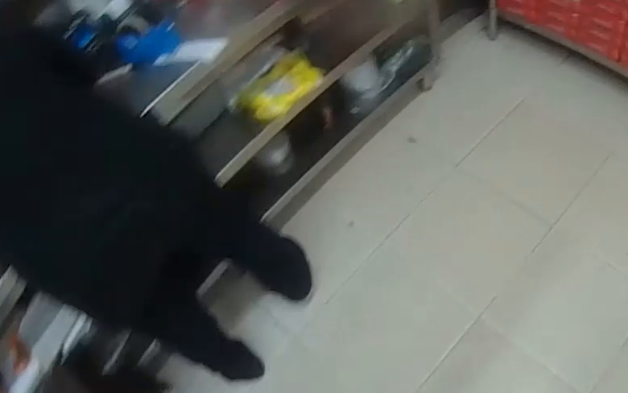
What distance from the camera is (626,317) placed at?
1.206 m

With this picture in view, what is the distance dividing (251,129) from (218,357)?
0.685 meters

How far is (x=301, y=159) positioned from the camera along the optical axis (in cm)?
159.9

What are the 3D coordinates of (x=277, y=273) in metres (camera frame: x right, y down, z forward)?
(-0.110, 0.226, 1.482)

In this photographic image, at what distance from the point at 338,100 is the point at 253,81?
37.2 centimetres

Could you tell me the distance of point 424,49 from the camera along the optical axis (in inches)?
67.26

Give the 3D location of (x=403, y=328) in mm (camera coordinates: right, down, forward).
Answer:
(253, 377, 1378)

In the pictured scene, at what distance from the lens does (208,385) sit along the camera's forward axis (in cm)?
139.7

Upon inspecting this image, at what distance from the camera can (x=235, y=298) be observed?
1483 mm

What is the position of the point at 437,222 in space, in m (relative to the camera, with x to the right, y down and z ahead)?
(0.393, 0.083, 1.560)

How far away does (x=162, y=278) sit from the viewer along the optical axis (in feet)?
4.540

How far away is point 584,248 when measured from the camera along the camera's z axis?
4.469 feet

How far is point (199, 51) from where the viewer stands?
1079 mm

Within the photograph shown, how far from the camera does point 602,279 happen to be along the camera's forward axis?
1.296 m
